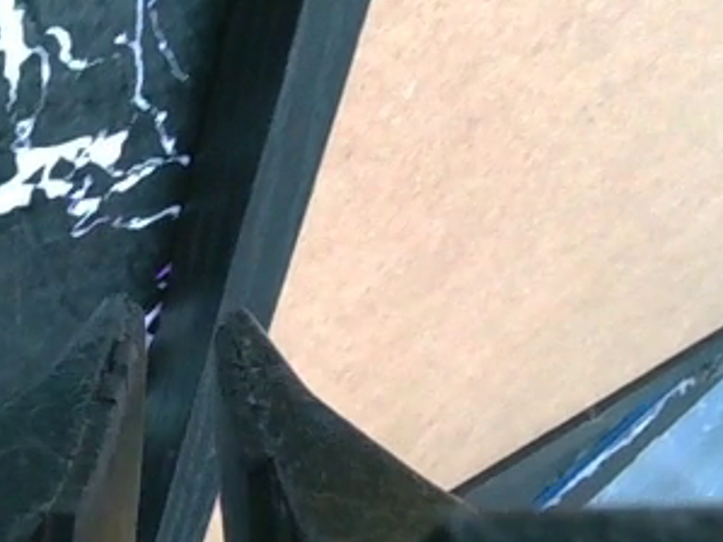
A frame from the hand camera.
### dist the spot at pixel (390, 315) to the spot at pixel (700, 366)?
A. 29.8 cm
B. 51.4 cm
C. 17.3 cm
A. 29.8 cm

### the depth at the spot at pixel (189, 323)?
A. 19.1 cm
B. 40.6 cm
A. 19.1 cm

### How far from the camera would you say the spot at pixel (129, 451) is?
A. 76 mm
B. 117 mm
B. 117 mm

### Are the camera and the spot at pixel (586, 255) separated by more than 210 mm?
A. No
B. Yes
B. Yes

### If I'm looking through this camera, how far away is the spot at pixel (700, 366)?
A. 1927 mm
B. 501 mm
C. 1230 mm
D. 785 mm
B. 501 mm

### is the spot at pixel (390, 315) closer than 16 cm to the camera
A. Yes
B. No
B. No

